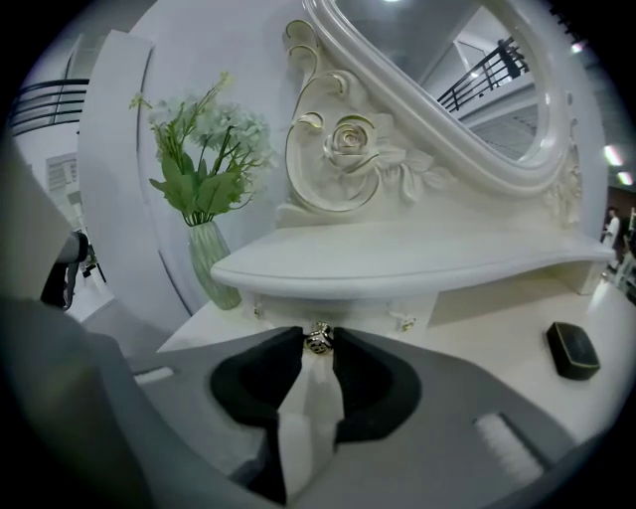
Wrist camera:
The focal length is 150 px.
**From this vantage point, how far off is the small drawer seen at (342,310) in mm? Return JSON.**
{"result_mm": 117}

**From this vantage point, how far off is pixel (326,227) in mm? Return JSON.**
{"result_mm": 191}

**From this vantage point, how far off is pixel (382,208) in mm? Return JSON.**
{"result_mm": 177}

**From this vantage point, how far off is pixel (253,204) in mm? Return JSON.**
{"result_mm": 222}

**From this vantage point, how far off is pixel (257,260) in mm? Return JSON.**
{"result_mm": 117}

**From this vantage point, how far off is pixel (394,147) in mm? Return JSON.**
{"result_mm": 147}

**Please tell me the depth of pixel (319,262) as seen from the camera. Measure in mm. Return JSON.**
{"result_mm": 100}

